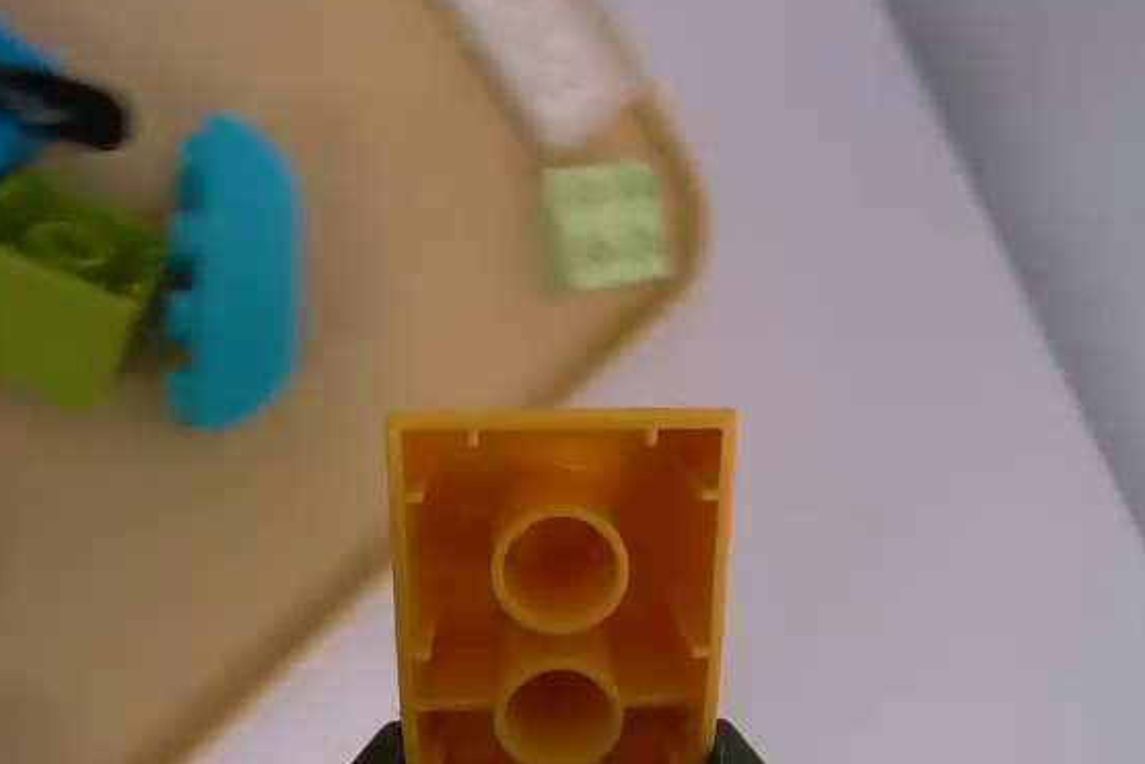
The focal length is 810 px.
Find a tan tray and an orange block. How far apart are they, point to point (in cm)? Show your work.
Tan tray: at (89, 579), depth ≈ 17.7 cm
Orange block: at (559, 534), depth ≈ 7.7 cm
Difference across the image ≈ 10.3 cm
Depth difference = 17.7 − 7.7 = 10.0 cm
Distance = √(difference across the image² + depth difference²) = √(10.3² + 10.0²) = 14.4 cm
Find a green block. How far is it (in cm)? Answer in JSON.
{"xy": [48, 274], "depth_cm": 14.8}
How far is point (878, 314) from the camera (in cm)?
29.5
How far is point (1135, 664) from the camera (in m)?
0.37
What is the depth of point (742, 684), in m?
0.26
